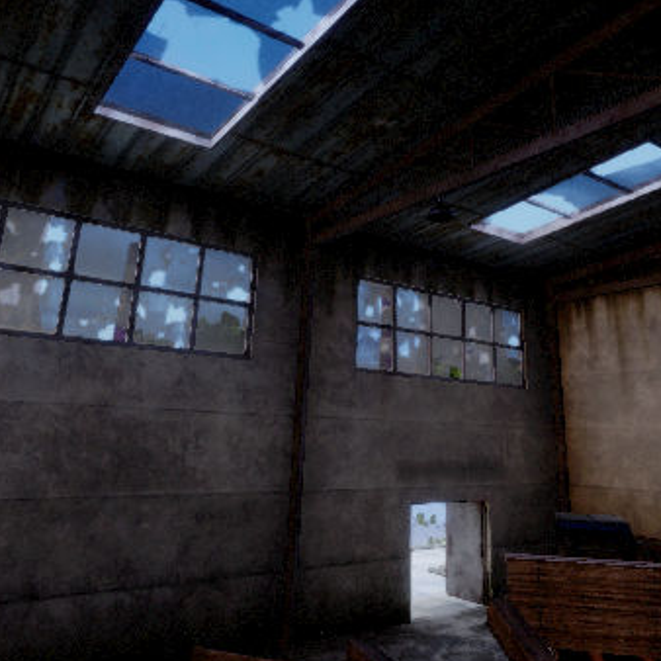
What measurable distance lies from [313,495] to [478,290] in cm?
666

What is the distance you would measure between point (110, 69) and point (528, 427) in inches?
507

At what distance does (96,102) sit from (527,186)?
786cm

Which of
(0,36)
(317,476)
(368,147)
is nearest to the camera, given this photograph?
(0,36)

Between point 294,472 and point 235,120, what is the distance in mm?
6529

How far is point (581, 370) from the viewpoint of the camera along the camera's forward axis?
1651 centimetres

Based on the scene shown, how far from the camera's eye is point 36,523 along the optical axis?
9.92 m

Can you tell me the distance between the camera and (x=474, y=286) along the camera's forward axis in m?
15.8

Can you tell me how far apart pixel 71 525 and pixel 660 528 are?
12.2m

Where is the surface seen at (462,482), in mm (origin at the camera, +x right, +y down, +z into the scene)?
(3036, 3333, 14776)

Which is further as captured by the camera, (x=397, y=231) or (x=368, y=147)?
(x=397, y=231)

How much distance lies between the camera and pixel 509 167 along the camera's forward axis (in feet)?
28.1

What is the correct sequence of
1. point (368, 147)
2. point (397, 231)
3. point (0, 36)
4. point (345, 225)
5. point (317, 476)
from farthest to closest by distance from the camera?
point (397, 231)
point (317, 476)
point (345, 225)
point (368, 147)
point (0, 36)

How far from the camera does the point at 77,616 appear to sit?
10141 millimetres

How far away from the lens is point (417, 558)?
21.3m

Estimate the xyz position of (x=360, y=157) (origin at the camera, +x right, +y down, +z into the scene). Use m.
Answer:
(0.54, -3.08, 10.69)

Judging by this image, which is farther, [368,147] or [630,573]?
[368,147]

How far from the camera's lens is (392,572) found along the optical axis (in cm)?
1340

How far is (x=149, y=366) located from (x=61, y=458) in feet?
6.10

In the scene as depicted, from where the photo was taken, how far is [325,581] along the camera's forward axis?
12.5 m

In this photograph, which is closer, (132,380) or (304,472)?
(132,380)

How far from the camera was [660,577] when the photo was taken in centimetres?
796

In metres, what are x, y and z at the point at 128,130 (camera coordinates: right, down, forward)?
(-3.22, -3.23, 9.80)
